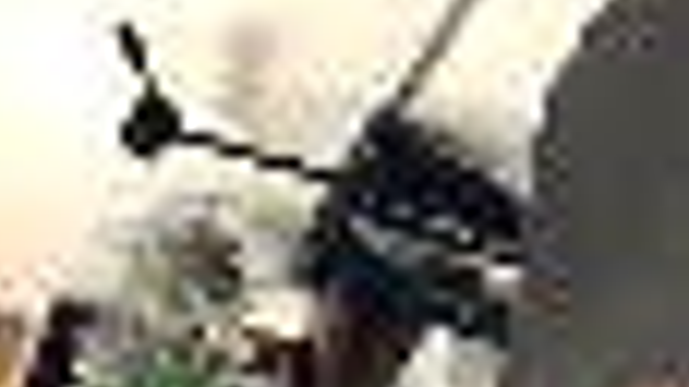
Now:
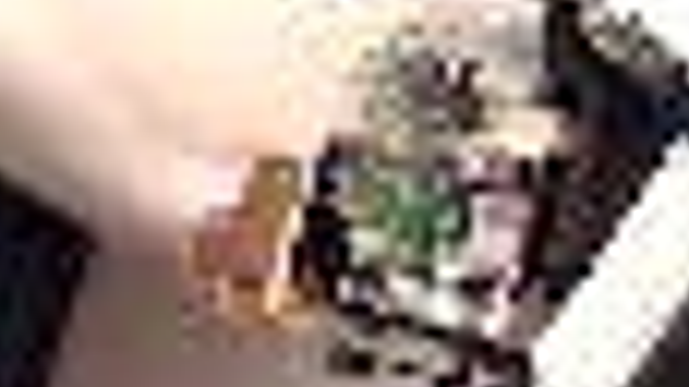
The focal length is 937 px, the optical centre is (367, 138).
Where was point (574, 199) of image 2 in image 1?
[327, 382]
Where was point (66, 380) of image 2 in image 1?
out of view
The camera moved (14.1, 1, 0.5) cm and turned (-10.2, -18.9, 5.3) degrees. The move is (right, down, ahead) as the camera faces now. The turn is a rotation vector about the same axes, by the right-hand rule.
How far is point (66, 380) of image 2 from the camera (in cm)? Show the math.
In image 1: out of view, so can't triangulate
Estimated depth ≈ 609.7 cm
